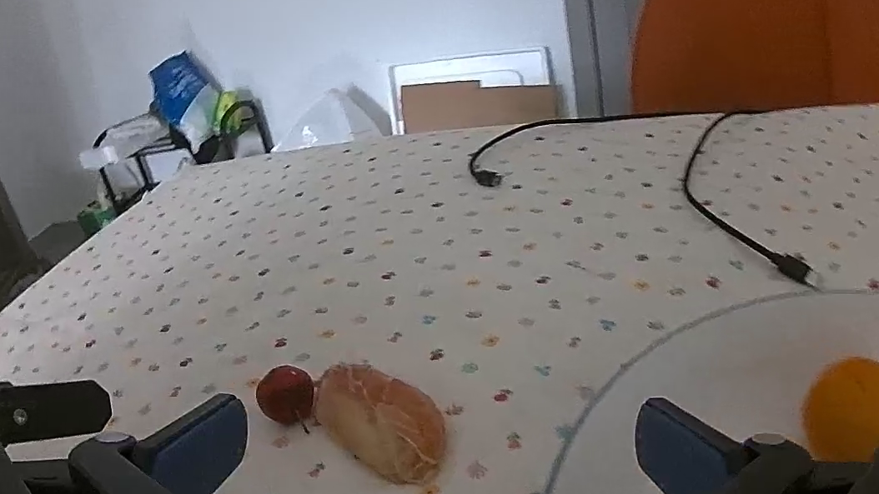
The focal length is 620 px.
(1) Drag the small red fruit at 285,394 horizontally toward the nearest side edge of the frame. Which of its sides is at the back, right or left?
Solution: Right
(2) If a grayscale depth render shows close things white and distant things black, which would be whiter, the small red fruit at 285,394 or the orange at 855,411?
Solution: The orange
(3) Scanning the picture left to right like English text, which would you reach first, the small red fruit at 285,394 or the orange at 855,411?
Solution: The small red fruit
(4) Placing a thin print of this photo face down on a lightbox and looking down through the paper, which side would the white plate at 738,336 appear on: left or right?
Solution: Left
